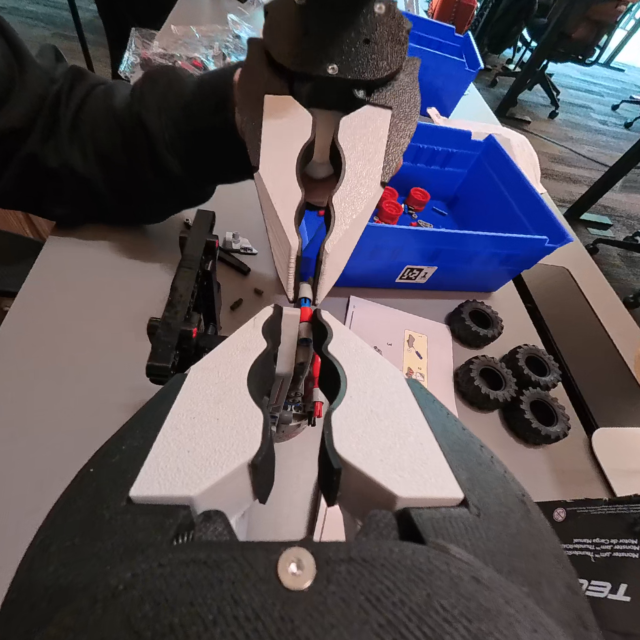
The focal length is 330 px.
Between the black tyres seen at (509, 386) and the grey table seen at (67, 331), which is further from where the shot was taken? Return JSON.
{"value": "black tyres"}
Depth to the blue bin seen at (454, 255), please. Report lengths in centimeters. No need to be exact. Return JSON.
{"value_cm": 37}
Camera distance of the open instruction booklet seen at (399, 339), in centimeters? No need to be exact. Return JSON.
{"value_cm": 37}
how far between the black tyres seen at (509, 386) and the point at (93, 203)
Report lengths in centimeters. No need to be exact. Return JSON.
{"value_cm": 46}
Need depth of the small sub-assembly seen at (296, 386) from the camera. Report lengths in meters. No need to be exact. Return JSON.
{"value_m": 0.16}
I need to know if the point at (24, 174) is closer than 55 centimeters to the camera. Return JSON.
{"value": true}
